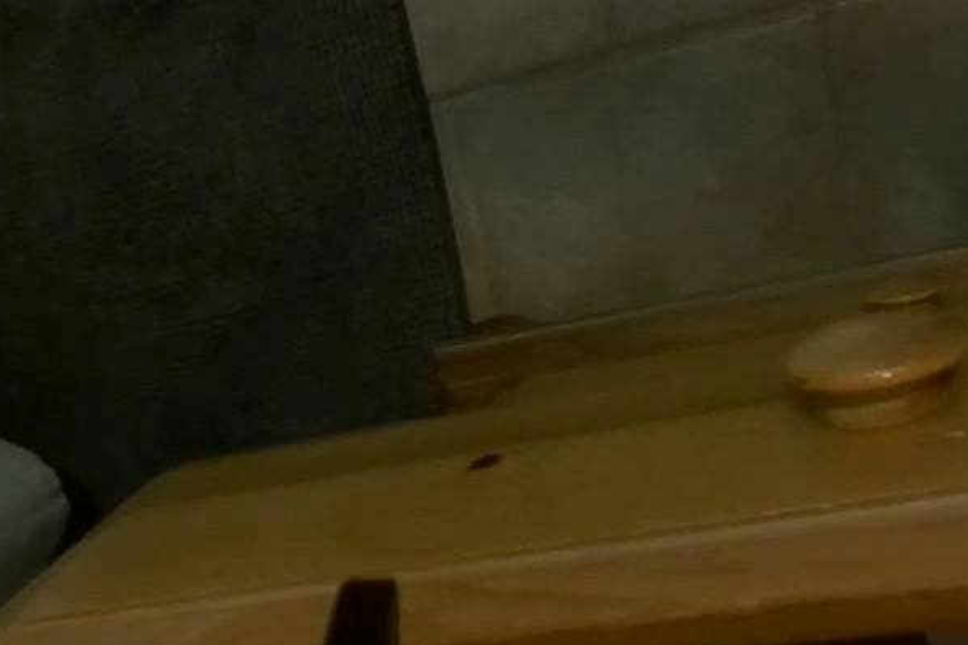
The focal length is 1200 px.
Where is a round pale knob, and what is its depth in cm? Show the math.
Pixel: (874, 364)
Endpoints: (816, 411), (953, 317)
Apparent span = sqrt((953 - 816)^2 + (411 - 317)^2) = 166 px
Physical span ≈ 4.2 cm
Distance = focal length * physical span / apparent span = 1200 * 4.2 / 166 = 30.4 cm
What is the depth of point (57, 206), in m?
1.081
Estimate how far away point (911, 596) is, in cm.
23.5
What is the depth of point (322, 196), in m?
1.013
